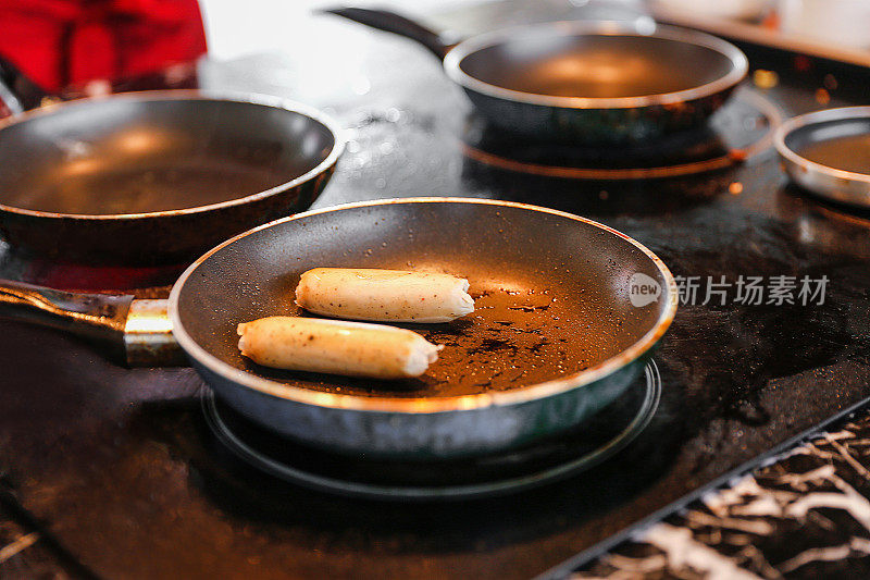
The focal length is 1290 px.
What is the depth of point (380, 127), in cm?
119.2
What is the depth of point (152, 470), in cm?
69.8
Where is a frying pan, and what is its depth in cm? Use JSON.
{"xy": [583, 76], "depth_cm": 127.4}
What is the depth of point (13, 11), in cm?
136.5
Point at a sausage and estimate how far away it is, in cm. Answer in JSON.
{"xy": [337, 347], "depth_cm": 70.6}
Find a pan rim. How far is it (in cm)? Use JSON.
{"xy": [425, 402], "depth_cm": 63.3}
